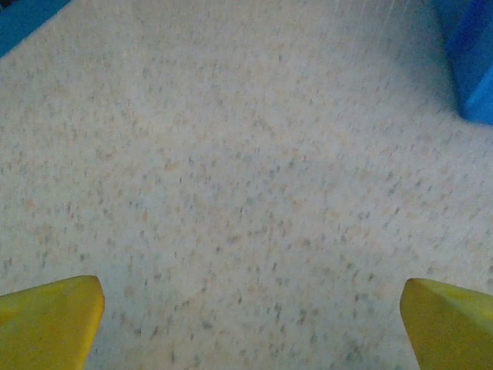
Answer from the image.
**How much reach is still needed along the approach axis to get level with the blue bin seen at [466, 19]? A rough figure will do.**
Approximately 16 centimeters

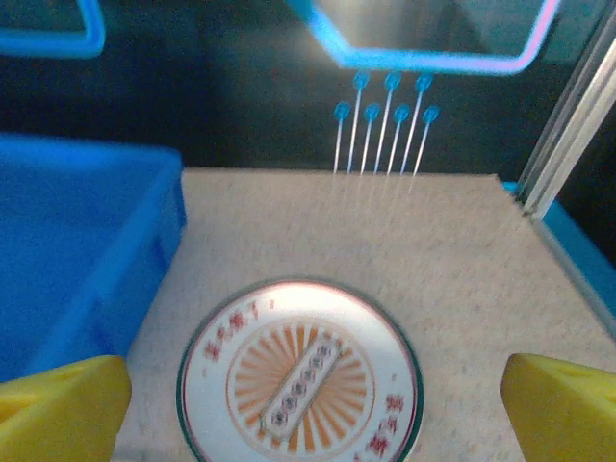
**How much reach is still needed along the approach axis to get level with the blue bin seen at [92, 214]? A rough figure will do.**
Approximately 29 centimeters

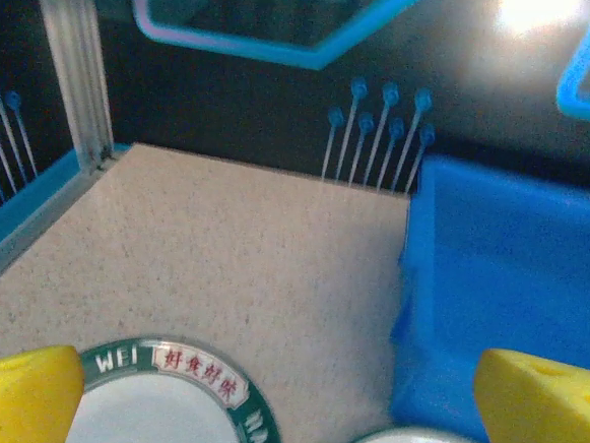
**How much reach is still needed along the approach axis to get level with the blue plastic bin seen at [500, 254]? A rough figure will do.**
Approximately 29 centimeters

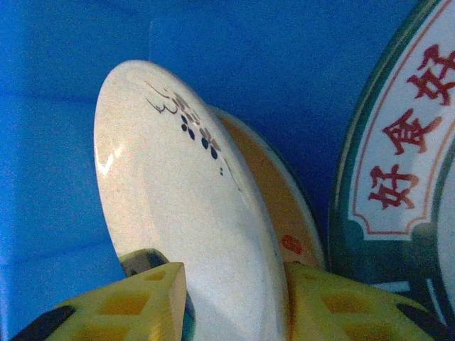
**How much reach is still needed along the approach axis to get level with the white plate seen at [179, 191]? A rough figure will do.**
Approximately 6 centimeters

